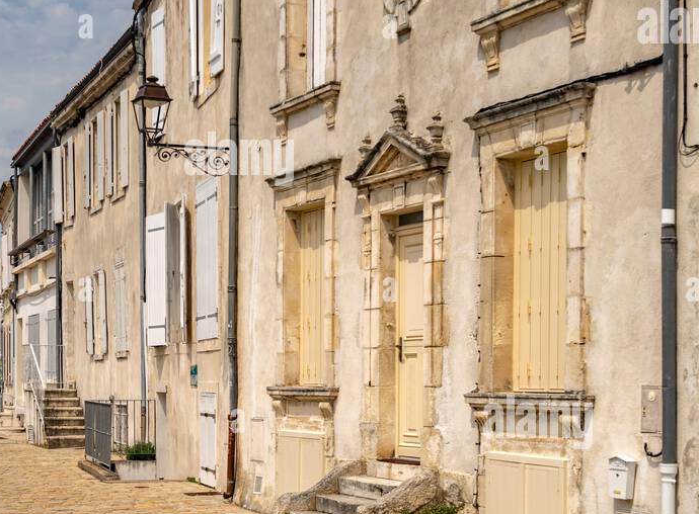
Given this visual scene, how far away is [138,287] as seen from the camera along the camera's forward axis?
788 inches

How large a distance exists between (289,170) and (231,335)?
2.19m

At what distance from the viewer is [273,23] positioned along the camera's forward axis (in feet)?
44.2

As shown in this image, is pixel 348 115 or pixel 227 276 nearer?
pixel 348 115

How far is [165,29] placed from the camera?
60.0ft

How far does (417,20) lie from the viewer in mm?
10760

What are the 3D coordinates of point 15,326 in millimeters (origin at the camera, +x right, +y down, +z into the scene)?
(-8774, 1838, 35562)

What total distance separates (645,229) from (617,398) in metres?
1.03

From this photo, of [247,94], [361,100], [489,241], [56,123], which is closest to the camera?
[489,241]

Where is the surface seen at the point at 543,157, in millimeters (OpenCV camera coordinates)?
(1289, -668, 9248)

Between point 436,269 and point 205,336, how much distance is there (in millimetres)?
5864

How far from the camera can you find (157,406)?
61.2 ft

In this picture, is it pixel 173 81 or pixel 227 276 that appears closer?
pixel 227 276

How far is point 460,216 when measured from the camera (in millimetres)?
10086

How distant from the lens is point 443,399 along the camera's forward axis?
1023 cm

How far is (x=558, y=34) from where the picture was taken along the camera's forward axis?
9014 mm

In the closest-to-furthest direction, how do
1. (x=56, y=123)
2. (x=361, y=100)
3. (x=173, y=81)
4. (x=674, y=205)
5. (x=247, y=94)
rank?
(x=674, y=205) < (x=361, y=100) < (x=247, y=94) < (x=173, y=81) < (x=56, y=123)

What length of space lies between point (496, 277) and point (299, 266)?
12.6 ft

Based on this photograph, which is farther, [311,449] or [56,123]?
[56,123]

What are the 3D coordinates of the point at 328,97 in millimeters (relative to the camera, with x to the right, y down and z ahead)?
(-185, -1423, 12192)

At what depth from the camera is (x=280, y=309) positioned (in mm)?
13133

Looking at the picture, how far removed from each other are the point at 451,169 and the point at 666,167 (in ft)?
8.69

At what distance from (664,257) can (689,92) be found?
926mm
